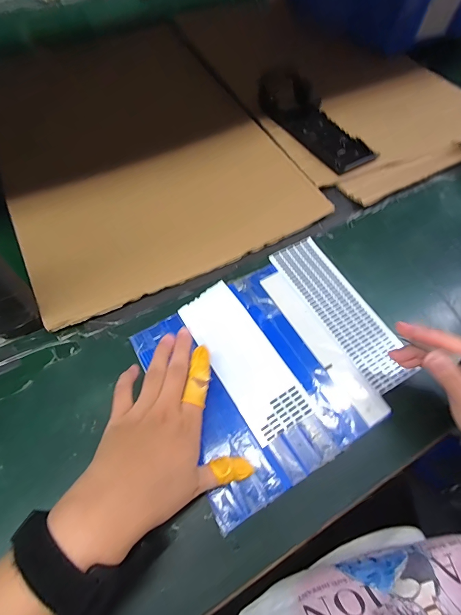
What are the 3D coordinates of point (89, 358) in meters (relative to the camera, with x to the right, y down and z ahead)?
(-0.150, 0.054, 0.357)

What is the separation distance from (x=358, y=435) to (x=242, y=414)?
11.1 centimetres

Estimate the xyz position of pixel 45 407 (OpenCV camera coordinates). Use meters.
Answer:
(-0.184, 0.099, 0.332)

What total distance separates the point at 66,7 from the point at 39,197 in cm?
64.5

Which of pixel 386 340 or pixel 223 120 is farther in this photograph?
pixel 223 120

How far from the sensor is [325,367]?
1.150 feet

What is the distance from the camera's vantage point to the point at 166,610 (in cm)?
30.8

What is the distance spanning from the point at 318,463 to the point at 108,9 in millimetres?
1038

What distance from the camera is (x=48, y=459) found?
30.7 centimetres

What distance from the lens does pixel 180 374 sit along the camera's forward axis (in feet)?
0.951

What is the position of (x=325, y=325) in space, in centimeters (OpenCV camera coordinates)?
(10.8, 2.0, 38.2)

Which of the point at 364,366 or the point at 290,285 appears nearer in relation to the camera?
the point at 364,366

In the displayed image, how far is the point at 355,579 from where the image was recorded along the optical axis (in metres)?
0.247

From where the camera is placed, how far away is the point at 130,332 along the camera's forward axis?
0.371 meters

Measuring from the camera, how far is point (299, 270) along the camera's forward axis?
0.419m

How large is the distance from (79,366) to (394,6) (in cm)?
85.3

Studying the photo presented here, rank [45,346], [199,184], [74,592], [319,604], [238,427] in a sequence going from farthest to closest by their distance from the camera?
1. [199,184]
2. [45,346]
3. [238,427]
4. [319,604]
5. [74,592]

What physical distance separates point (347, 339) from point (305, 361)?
0.199 feet

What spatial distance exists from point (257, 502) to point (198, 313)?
191 mm

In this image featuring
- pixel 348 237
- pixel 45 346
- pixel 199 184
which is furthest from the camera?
pixel 199 184

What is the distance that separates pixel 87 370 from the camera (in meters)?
0.351

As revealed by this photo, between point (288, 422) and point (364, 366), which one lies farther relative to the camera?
point (364, 366)

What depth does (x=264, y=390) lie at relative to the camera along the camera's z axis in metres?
0.335
